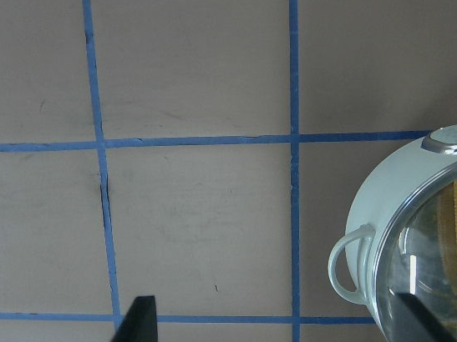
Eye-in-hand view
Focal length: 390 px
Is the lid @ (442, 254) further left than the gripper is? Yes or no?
No

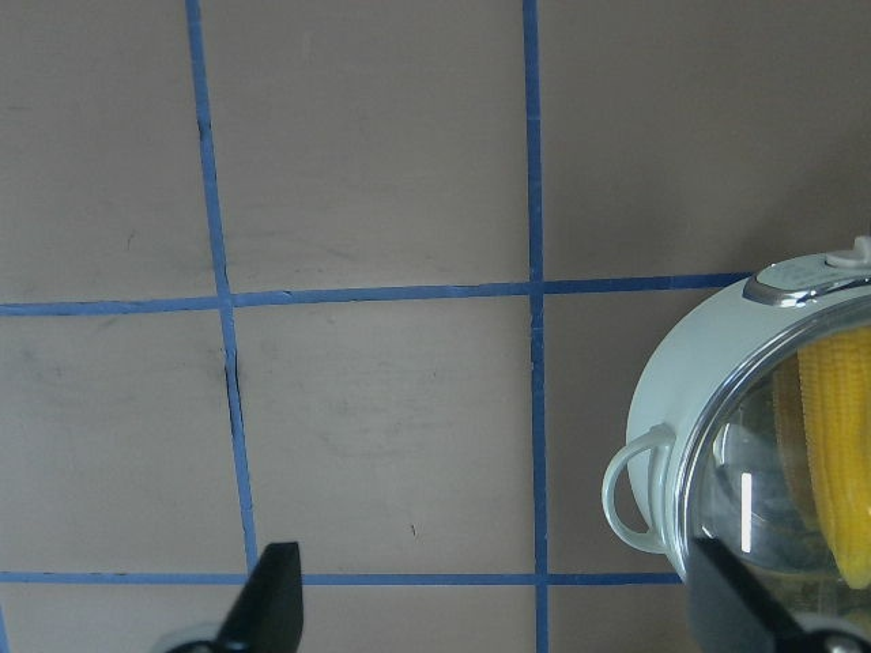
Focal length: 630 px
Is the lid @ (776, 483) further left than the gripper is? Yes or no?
No

